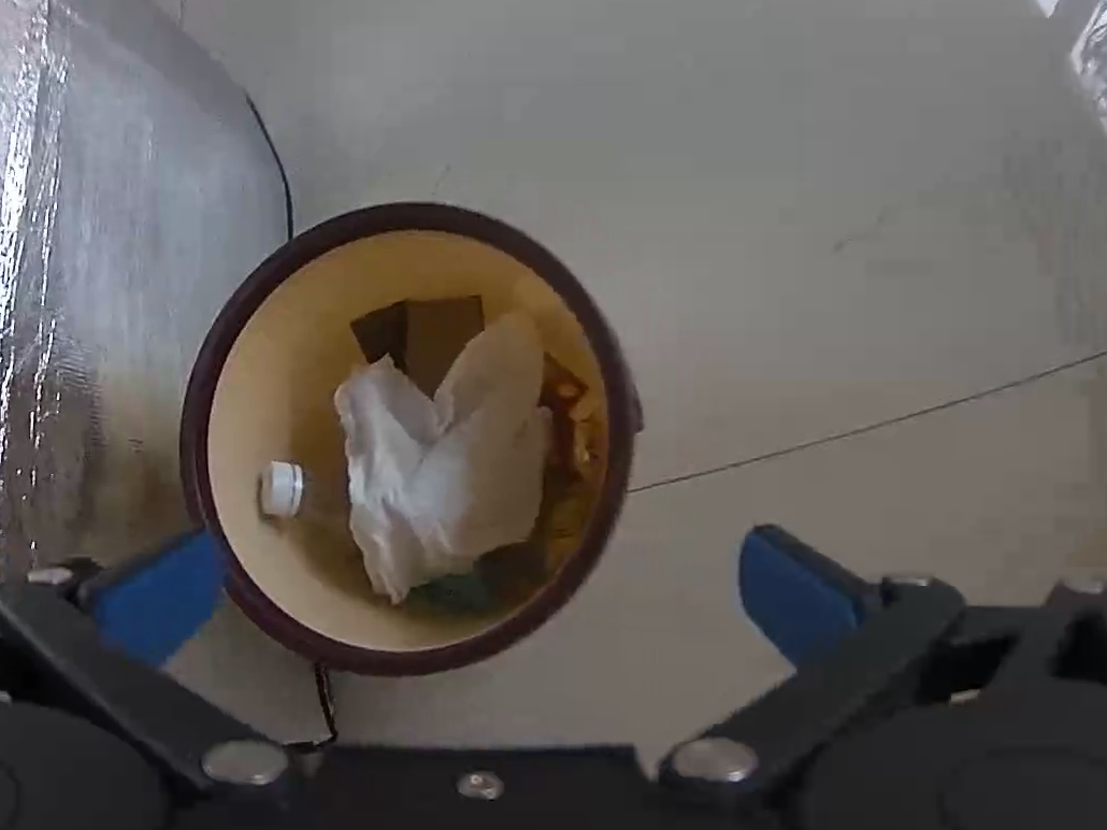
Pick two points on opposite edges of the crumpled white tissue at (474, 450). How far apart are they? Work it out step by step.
True span ~ 13.0 cm
Edges: (348, 494), (550, 424)
Span in the image = sqrt((550 - 348)**2 + (494 - 424)**2) = 214 px
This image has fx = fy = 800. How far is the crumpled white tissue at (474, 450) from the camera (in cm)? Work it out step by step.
Depth = focal length * true span / span in the image = 800 * 13.0 / 214 = 48.6 cm
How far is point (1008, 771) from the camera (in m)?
0.049
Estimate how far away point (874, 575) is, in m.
0.566
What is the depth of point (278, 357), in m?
0.492
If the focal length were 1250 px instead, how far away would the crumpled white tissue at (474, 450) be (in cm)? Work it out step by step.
Depth = focal length * true span / span in the image = 1250 * 13.0 / 214 = 75.9 cm
